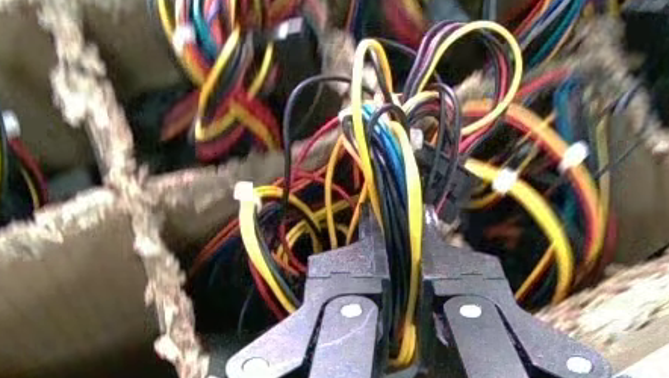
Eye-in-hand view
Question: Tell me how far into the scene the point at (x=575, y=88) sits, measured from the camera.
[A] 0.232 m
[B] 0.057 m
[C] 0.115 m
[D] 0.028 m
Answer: [A] 0.232 m

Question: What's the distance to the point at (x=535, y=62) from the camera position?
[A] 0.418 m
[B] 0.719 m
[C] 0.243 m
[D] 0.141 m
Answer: [C] 0.243 m

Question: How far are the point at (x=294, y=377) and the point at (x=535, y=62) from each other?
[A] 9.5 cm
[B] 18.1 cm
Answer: [B] 18.1 cm

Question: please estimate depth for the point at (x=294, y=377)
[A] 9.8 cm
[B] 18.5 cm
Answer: [A] 9.8 cm

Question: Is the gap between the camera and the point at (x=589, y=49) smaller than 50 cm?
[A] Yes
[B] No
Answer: [A] Yes

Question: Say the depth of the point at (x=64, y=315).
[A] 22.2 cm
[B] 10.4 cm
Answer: [A] 22.2 cm

